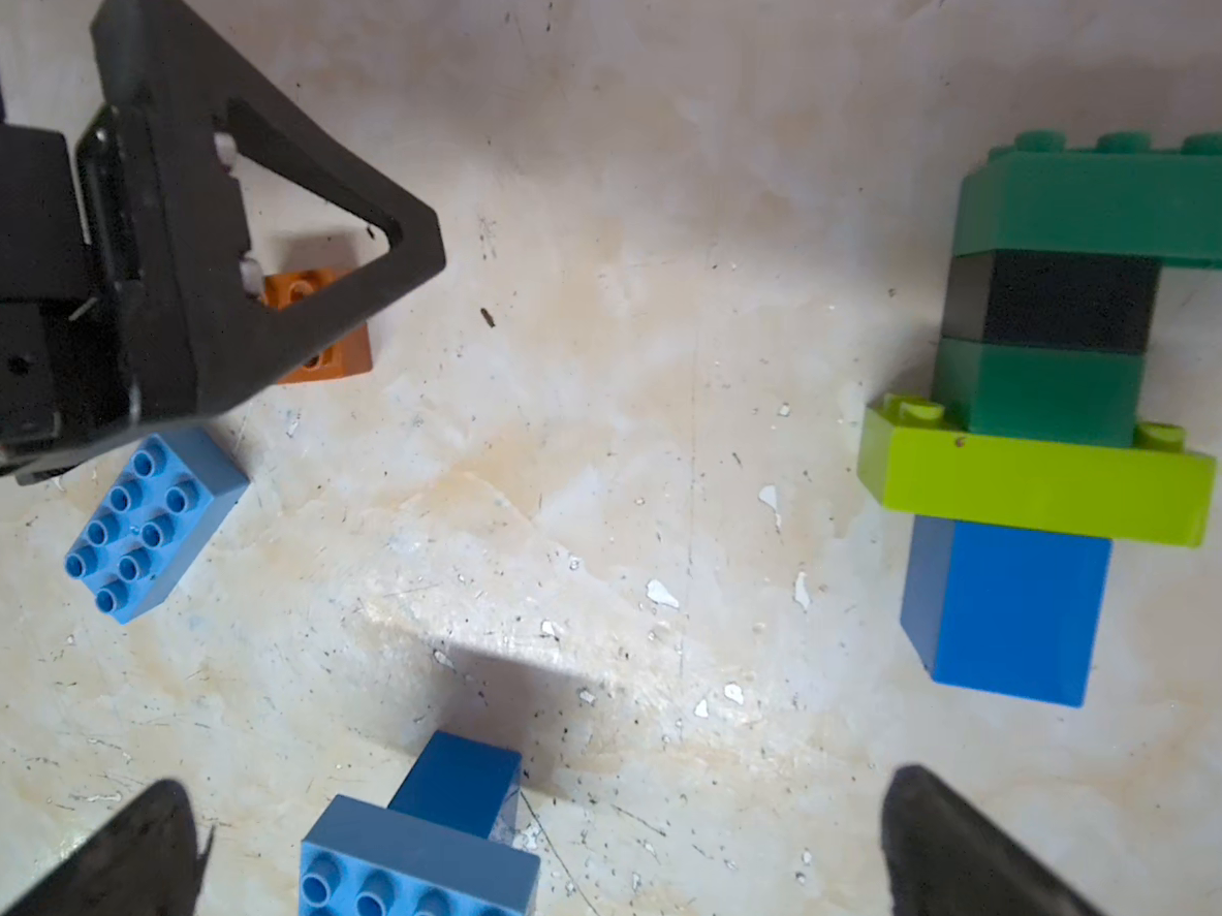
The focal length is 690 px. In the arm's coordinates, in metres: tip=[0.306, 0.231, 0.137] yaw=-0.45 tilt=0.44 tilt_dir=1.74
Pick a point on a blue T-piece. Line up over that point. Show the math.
Blue T-piece: pixel (427, 891)
Where the gripper would land: (645, 551)
Error right in the picture ≈ -0.048 m
Error up in the picture ≈ -0.074 m
Picture right, in the arm's axes = (cos(yaw), sin(yaw)) = (cos(-0.45), sin(-0.45)) = (0.900, -0.435)
Picture up, in the arm's axes = (-sin(yaw), cos(yaw)) = (0.435, 0.900)
Move = error right × picture right + error up × picture up = -0.048 × (0.900, -0.435) + (-0.074) × (0.435, 0.900) = (-0.075, -0.046) m
Target = tip + move = (0.306, 0.231) + (-0.075, -0.046) = (0.231, 0.185) m
Distance to move = √((-0.075)² + (-0.046)²) = 0.088 m
Lined up to begin with (within 0.02 m)? 0.088 ≥ 0.02, so no
